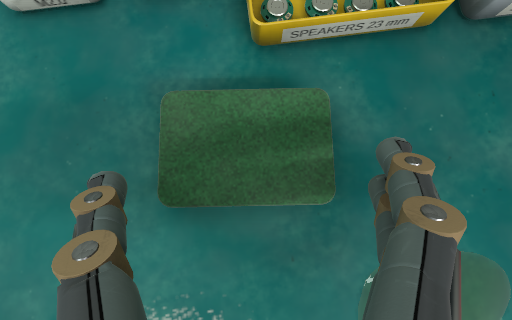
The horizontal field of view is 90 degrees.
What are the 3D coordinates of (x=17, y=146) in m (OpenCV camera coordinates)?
(-0.160, -0.009, 0.172)

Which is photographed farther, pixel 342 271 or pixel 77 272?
pixel 342 271

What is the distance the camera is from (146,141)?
17.2 cm

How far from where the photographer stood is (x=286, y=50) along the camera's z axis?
0.181 metres

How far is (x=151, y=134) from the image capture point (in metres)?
0.172

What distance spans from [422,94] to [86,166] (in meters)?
0.231

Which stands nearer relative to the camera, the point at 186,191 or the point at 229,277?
the point at 186,191

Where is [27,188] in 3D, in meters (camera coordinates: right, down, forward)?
(-0.149, 0.019, 0.168)

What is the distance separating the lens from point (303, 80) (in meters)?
0.178

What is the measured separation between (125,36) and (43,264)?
6.31 inches

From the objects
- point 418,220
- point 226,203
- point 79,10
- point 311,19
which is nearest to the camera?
point 418,220

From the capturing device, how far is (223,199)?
13.4 centimetres

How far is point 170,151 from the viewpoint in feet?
0.453

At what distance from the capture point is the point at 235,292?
0.158 meters

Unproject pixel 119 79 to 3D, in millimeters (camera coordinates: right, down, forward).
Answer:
(-95, -56, 178)

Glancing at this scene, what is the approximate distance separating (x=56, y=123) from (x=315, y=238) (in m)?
0.189

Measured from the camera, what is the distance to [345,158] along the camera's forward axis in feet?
0.556

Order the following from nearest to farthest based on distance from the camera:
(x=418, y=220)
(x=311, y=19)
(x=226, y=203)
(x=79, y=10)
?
(x=418, y=220) < (x=226, y=203) < (x=311, y=19) < (x=79, y=10)

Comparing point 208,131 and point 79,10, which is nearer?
point 208,131

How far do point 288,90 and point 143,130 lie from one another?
10.0 cm

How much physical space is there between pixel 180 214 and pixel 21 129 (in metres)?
0.124

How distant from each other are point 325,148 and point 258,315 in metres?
0.108

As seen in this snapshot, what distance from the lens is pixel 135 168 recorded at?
0.169m
